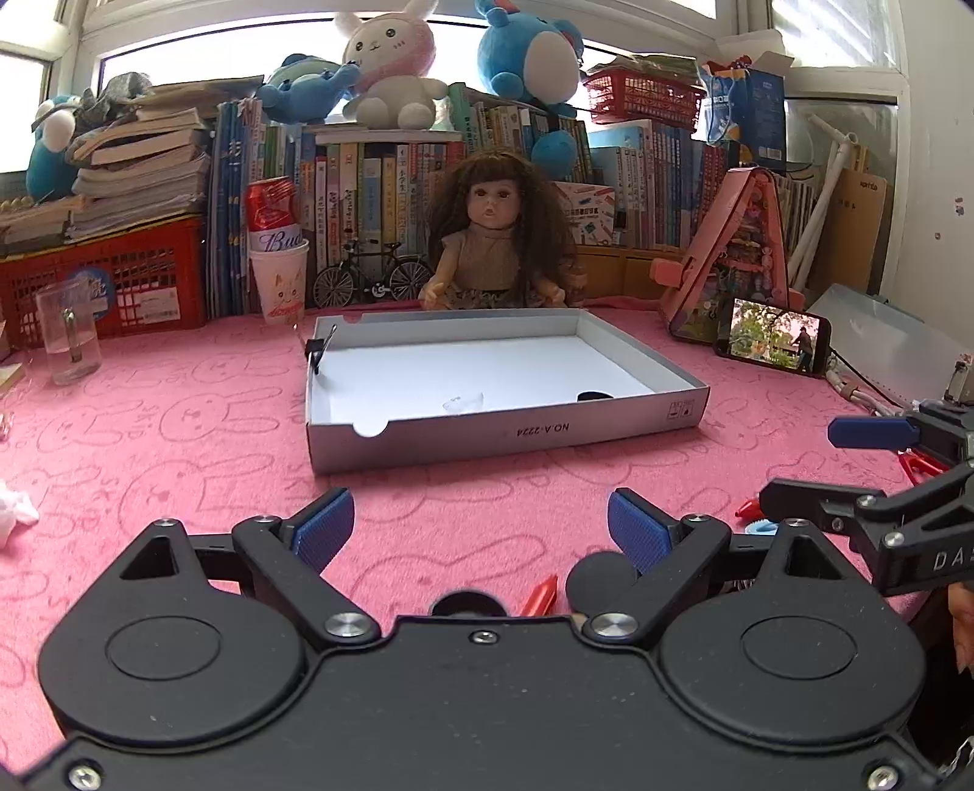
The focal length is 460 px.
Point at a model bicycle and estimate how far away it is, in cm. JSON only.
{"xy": [339, 284], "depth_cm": 59.3}
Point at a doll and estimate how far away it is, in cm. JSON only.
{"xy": [502, 245], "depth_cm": 55.7}
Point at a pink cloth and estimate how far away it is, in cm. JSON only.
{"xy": [187, 426], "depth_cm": 29.5}
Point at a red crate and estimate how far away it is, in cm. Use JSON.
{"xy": [620, 94], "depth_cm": 63.2}
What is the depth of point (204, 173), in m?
0.460
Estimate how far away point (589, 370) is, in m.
0.440
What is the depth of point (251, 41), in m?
0.560
